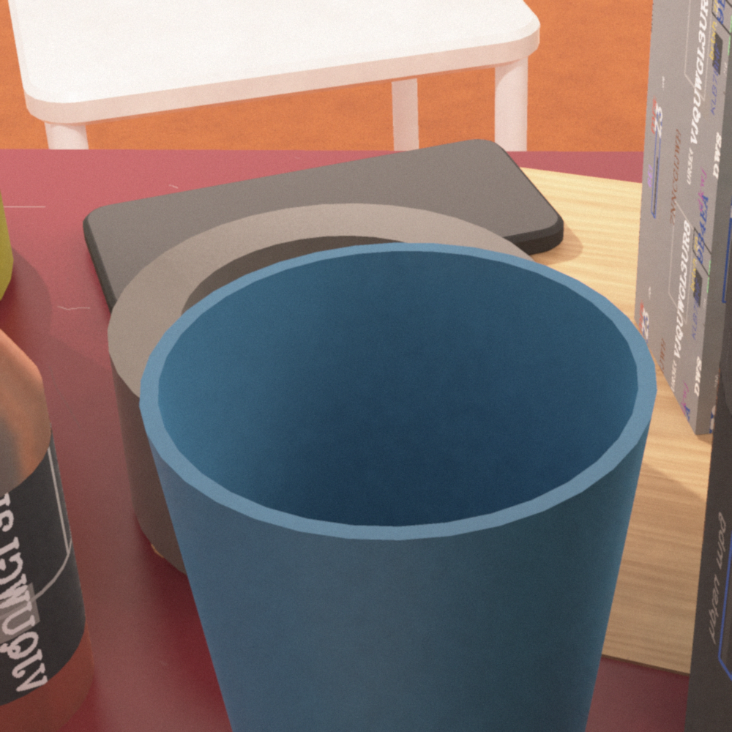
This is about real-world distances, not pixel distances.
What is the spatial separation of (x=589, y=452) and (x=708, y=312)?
5.22 inches

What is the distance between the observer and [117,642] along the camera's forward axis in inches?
15.25

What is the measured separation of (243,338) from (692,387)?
175 mm

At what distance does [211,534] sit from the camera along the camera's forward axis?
0.255 metres

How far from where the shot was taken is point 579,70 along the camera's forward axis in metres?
2.412

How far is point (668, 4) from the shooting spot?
0.420 m

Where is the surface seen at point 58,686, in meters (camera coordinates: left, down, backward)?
(0.067, 0.070, -0.360)

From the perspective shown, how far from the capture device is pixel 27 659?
0.349 meters

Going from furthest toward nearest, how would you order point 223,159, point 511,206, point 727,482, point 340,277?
point 223,159 → point 511,206 → point 340,277 → point 727,482

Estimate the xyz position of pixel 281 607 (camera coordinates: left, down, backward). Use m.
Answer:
(0.013, 0.037, -0.255)

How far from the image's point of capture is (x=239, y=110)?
2.349 metres

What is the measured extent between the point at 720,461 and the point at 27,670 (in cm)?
19.8

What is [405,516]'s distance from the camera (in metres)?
0.333

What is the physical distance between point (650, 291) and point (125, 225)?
0.171 metres

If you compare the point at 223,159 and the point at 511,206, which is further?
the point at 223,159

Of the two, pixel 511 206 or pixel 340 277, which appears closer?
pixel 340 277

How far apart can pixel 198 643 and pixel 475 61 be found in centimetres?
106.7

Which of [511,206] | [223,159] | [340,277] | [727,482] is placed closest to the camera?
[727,482]

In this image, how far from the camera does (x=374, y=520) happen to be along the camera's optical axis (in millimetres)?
333

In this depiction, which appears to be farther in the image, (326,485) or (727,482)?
(326,485)

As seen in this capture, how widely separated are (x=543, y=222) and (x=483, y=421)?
0.214m

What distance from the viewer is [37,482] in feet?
1.099

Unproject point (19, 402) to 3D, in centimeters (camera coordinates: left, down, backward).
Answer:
(6.8, 0.7, -32.7)
